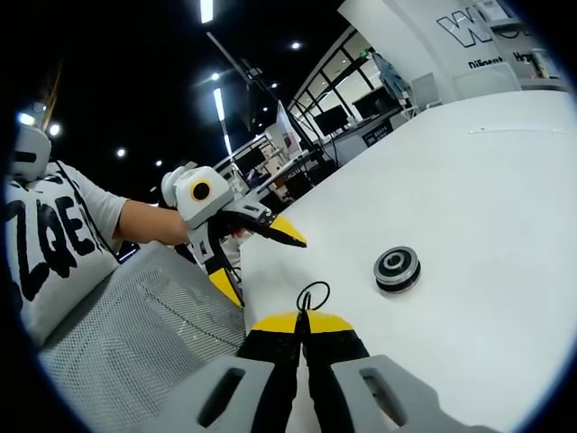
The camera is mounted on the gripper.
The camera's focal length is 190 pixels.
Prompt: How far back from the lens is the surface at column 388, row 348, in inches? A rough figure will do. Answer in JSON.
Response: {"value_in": 4}

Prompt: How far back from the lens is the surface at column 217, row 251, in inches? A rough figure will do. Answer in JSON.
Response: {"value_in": 9}

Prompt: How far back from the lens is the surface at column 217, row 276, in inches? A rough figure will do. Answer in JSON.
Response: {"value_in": 7}

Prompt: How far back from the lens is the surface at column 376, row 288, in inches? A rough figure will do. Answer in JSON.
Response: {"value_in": 6}

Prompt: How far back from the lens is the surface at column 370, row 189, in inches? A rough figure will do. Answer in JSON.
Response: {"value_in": 14}

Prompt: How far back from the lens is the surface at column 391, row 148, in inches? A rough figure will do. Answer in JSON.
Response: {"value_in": 20}

